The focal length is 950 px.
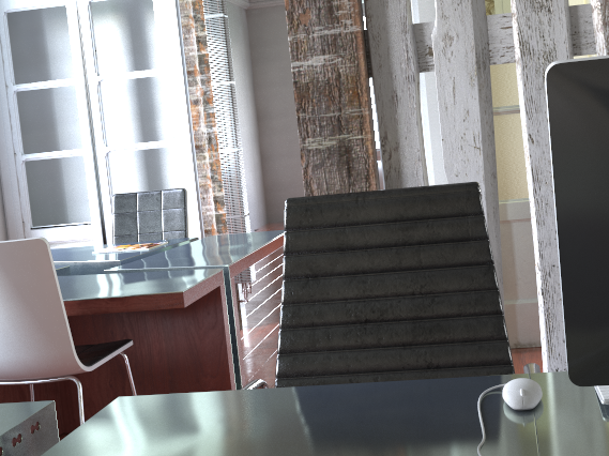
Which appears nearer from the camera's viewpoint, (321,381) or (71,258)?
(321,381)

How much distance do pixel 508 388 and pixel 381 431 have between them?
21 cm

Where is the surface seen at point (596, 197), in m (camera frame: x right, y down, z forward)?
(0.35, -0.04, 1.12)

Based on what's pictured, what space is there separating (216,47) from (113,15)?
2.94ft

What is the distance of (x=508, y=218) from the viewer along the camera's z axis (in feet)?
14.9

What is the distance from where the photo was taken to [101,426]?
1527 millimetres

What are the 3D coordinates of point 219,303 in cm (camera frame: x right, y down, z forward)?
(-32, 29, 370)

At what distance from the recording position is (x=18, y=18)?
6.22 m

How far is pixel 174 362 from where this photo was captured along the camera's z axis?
12.5ft

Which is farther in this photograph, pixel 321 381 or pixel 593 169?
pixel 321 381

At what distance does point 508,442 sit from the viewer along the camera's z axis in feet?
4.07

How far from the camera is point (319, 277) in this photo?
6.60ft

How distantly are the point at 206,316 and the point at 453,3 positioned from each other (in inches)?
74.6

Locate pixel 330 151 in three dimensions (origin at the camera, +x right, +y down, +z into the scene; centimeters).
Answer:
(6, -19, 228)

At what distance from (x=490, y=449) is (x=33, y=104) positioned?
5535 mm

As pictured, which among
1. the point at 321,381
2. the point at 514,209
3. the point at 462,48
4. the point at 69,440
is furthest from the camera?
the point at 514,209

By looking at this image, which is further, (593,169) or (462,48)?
(462,48)

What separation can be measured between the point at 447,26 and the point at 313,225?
2.03ft

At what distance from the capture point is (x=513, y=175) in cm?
453

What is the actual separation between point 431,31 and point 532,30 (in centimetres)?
24

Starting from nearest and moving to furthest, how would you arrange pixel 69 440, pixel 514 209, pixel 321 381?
pixel 69 440, pixel 321 381, pixel 514 209

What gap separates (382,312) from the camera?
77.2 inches

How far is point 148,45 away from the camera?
606 centimetres
